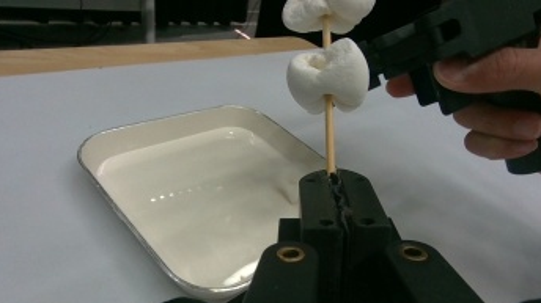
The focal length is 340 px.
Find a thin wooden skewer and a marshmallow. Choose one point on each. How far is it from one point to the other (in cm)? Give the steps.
Thin wooden skewer: at (324, 19), depth ≈ 15.3 cm
Marshmallow: at (327, 71), depth ≈ 14.2 cm
Gap across the image ≈ 2.7 cm
Depth gap = 15.3 − 14.2 = 1.1 cm
Distance = √(gap across the image² + depth gap²) = √(2.7² + 1.1²) = 2.9 cm
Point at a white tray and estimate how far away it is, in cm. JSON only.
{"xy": [197, 171], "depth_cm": 25.0}
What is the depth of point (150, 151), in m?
0.253
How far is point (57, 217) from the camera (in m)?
0.192
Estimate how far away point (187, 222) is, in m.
0.212
